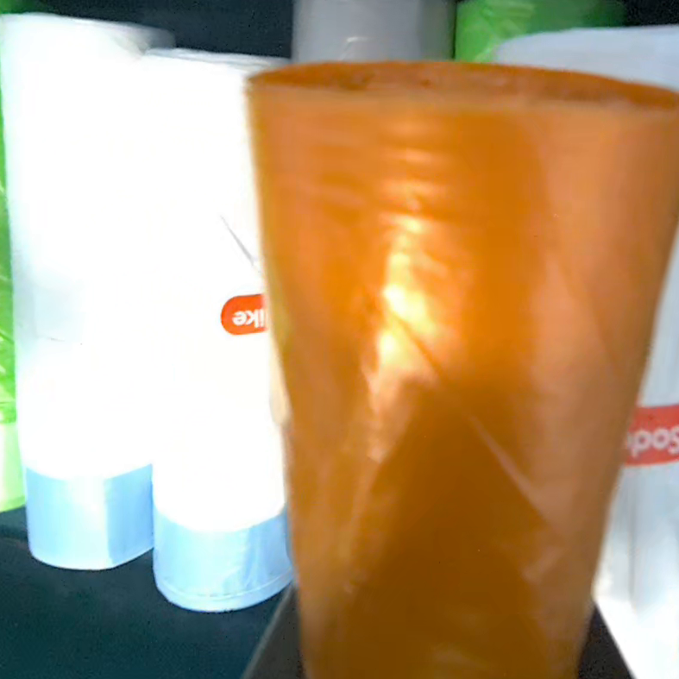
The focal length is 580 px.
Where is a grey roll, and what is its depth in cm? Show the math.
Location: (357, 19)
Edges: (293, 20), (453, 17)
Size in pixels = √((453 − 293)² + (20 − 17)²) = 160 px
Real size ≈ 3.9 cm
Distance = focal length × real size / size in pixels = 580 × 3.9 / 160 = 14.1 cm
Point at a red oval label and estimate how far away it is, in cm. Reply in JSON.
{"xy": [662, 436], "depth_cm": 9.7}
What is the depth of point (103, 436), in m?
0.166
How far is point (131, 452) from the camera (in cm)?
16.9
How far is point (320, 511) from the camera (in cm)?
6.2
